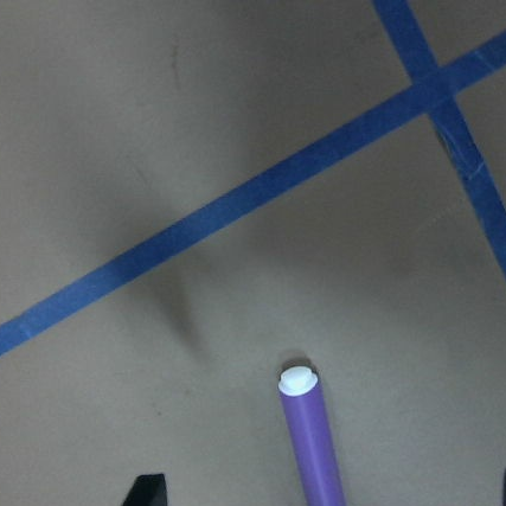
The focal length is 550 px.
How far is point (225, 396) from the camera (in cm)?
21.5
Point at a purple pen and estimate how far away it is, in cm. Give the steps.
Location: (300, 390)
Opposite edges: (300, 473), (337, 465)
Span in pixels = √((337 − 300)² + (473 − 465)²) = 38 px
Actual span ≈ 1.5 cm
Distance = focal length × actual span / span in pixels = 550 × 1.5 / 38 = 21.7 cm
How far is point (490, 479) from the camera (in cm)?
22.7
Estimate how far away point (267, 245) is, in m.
0.198
